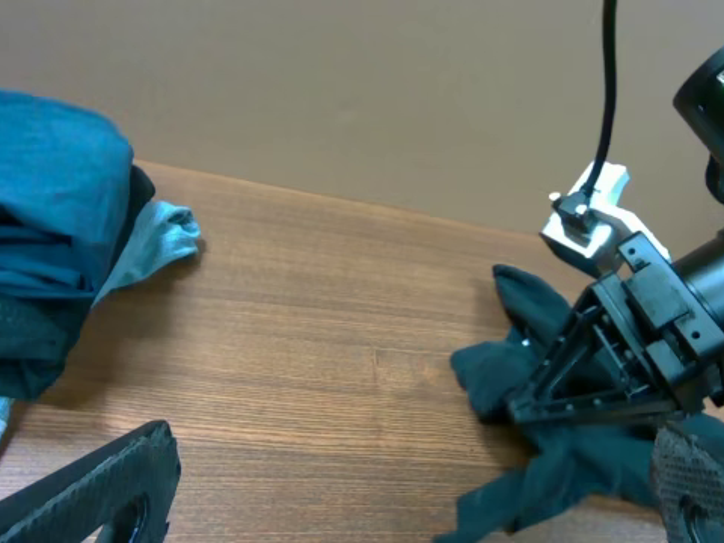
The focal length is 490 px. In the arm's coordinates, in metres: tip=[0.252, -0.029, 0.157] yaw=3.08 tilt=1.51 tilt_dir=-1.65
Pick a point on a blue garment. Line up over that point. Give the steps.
Blue garment: pixel (33, 157)
Spot straight below the gripper: below the image
Error right in the image ≈ -0.220 m
Error up in the image ≈ 0.221 m
Image right, in the arm's axes = (cos(yaw), sin(yaw)) = (cos(3.08), sin(3.08)) = (-0.998, 0.062)
Image up, in the arm's axes = (-sin(yaw), cos(yaw)) = (-0.062, -0.998)
Move = error right × image right + error up × image up = -0.220 × (-0.998, 0.062) + 0.221 × (-0.062, -0.998) = (0.206, -0.234) m
Goal = tip + move = (0.252, -0.029) + (0.206, -0.234) = (0.458, -0.263) m
Length of the move = √(0.206² + (-0.234)²) = 0.312 m
Lined up to begin with (within 0.02 m)? 0.312 ≥ 0.02, so no
